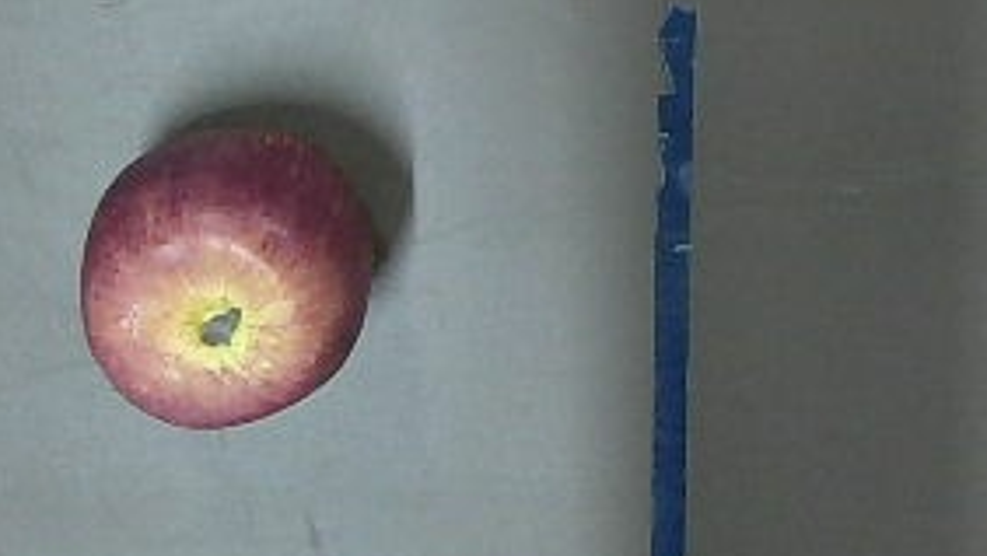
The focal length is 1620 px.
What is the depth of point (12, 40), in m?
0.455
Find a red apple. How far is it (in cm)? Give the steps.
Position in the image: (229, 278)
Opposite edges: (227, 127), (227, 428)
Size in pixels = 428 - 127 = 301 px
Actual size ≈ 7.6 cm
Depth = focal length · actual size / size in pixels = 1620 · 7.6 / 301 = 40.9 cm
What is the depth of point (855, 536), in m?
0.475
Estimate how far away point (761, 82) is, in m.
0.450
